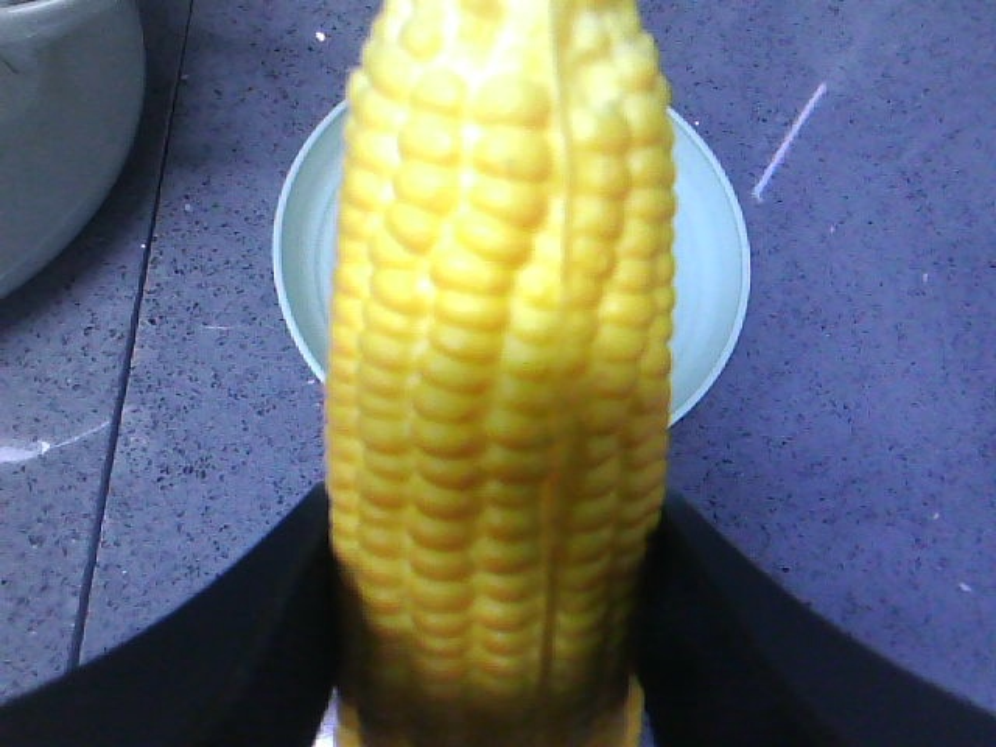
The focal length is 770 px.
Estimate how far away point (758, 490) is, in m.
0.32
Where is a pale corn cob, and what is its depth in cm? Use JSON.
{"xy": [500, 364], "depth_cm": 8.3}
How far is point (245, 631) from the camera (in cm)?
7.5
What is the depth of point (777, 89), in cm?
39.0
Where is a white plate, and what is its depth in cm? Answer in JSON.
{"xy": [710, 234], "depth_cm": 33.9}
